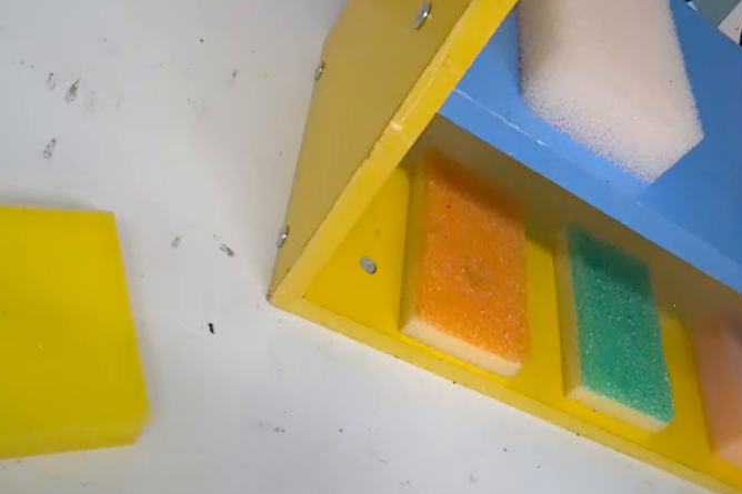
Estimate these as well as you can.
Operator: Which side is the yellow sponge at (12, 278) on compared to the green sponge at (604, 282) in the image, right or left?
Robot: left
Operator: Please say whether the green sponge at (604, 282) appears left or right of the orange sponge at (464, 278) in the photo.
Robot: right
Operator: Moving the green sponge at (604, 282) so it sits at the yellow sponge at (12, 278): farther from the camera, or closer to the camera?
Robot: closer
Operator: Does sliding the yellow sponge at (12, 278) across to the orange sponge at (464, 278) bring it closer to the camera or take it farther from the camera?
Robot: farther
